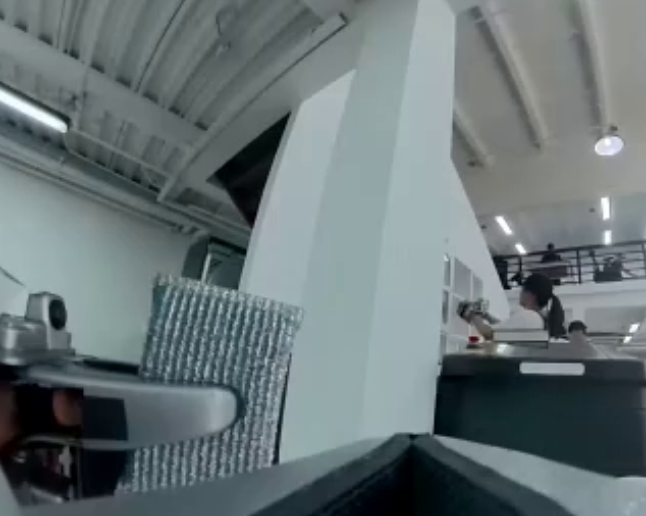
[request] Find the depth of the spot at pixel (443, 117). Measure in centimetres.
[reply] about 80.6 cm
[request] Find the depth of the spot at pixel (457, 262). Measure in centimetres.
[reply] about 242.5 cm
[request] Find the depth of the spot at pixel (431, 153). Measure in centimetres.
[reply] about 72.4 cm
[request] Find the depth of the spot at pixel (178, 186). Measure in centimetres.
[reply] about 319.7 cm
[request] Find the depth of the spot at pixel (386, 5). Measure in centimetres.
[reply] about 97.8 cm
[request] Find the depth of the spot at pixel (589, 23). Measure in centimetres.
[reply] about 256.9 cm
